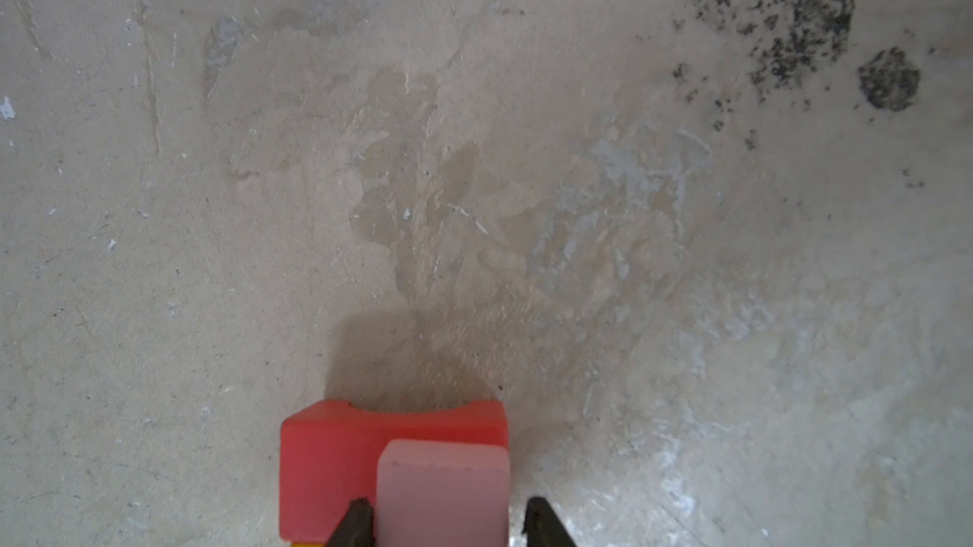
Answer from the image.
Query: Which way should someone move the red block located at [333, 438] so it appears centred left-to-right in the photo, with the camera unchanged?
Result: right
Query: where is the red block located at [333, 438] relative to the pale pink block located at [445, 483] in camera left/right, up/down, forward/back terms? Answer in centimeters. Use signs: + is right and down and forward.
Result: [-2.9, -0.3, +1.8]
